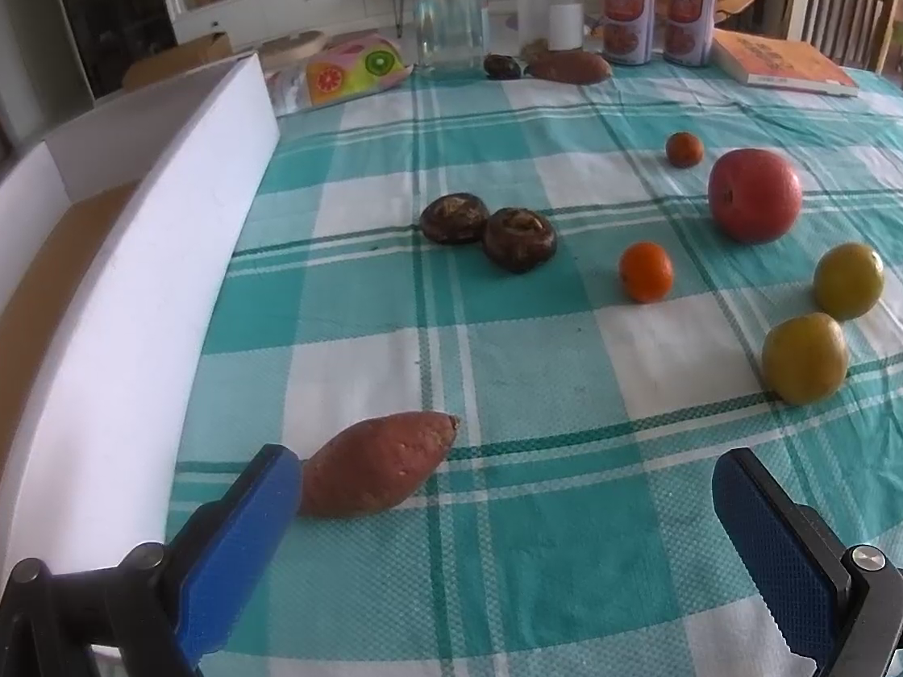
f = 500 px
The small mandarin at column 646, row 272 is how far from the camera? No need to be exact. 28 centimetres or so.
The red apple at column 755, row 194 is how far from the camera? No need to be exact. 29 centimetres or so.
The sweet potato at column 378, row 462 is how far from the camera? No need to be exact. 19 centimetres or so.
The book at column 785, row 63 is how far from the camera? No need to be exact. 54 centimetres or so.
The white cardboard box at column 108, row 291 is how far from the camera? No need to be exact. 18 centimetres or so.
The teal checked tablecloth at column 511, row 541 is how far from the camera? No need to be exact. 20 centimetres or so.
